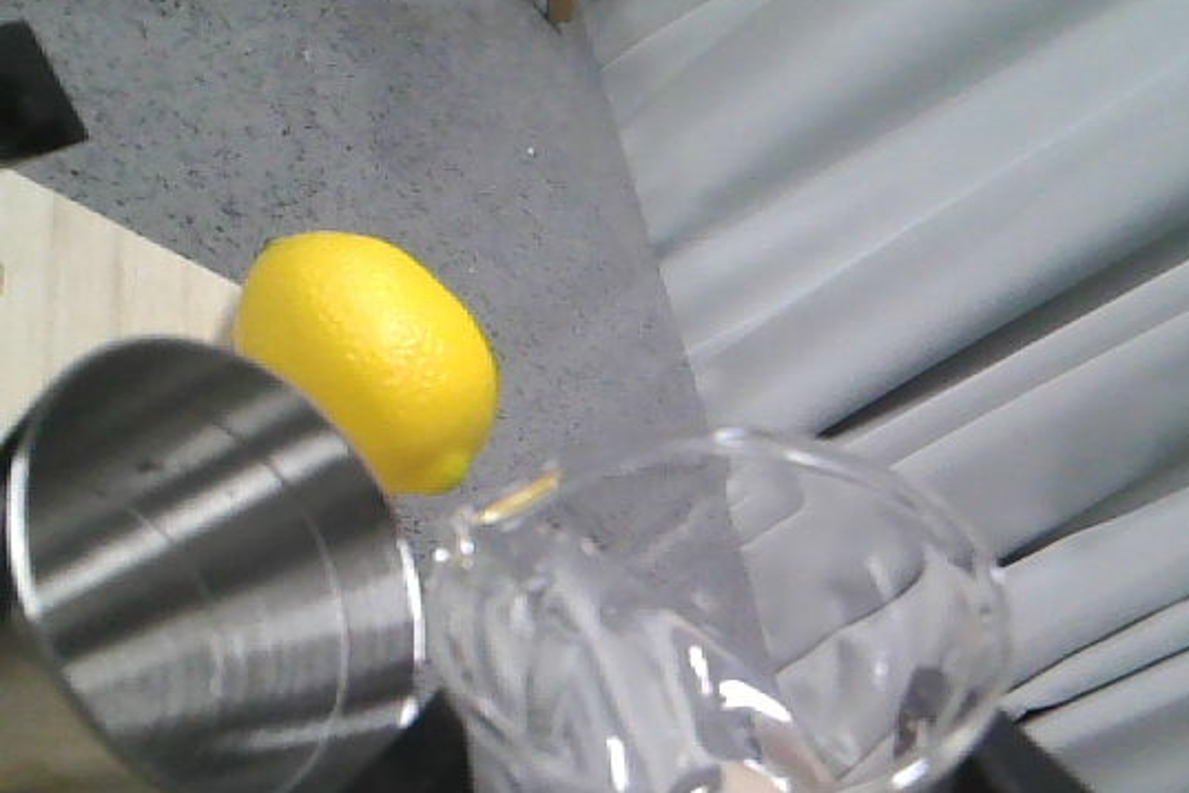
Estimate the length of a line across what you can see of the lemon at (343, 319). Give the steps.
Physical size: about 8.3 cm
Edge pixels: (266, 247), (479, 447)
Apparent size = sqrt((479 - 266)^2 + (447 - 247)^2) = 292 px
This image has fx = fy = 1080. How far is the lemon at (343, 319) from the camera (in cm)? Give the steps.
Depth = focal length * physical size / apparent size = 1080 * 8.3 / 292 = 30.7 cm
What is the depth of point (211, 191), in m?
0.39
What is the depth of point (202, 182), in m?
0.39
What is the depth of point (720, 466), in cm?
11.2
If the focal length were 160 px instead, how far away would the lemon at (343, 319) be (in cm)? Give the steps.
Depth = focal length * physical size / apparent size = 160 * 8.3 / 292 = 4.5 cm
